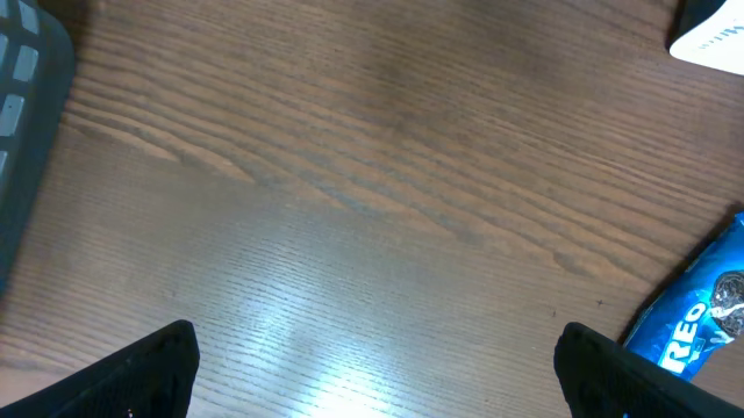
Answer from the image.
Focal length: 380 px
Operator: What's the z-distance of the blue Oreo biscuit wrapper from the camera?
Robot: 27.8 centimetres from the camera.
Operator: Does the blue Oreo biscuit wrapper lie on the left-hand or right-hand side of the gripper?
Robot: Hmm, right.
